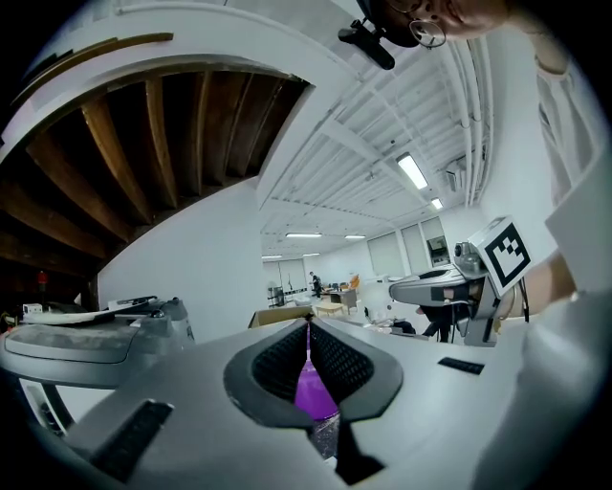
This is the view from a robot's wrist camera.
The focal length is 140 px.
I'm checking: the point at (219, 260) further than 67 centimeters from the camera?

Yes

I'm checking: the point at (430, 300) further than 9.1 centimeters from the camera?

Yes

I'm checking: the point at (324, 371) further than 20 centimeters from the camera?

No

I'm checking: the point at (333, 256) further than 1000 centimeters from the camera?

No

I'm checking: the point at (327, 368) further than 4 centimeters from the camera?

Yes

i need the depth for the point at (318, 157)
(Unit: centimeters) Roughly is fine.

183

